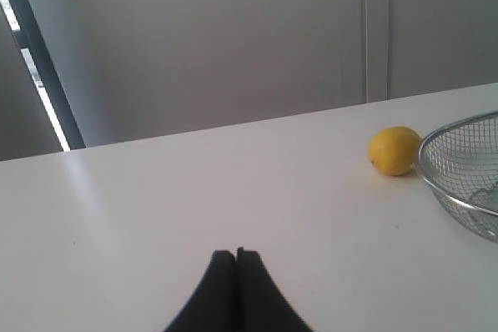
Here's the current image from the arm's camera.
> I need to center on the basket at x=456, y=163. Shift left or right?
Right
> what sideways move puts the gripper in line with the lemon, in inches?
Right: 7.2 in
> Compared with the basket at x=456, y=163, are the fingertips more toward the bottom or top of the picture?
Bottom
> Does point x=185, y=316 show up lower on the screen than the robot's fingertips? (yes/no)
Yes
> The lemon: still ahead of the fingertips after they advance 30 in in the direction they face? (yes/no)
No
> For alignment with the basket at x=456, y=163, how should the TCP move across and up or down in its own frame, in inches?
Right: 10.2 in, then down: 3.5 in
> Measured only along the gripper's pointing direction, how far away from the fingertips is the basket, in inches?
13.7 in
